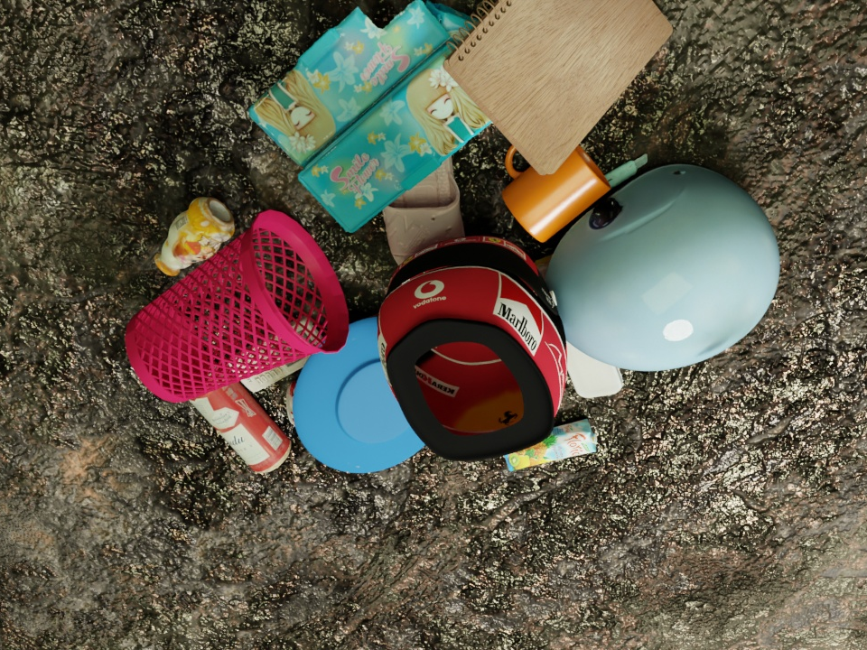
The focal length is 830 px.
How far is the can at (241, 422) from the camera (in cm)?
114.4
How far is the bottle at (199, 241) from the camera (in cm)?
101.3
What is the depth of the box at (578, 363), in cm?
105.1
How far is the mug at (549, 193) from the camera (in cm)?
94.4
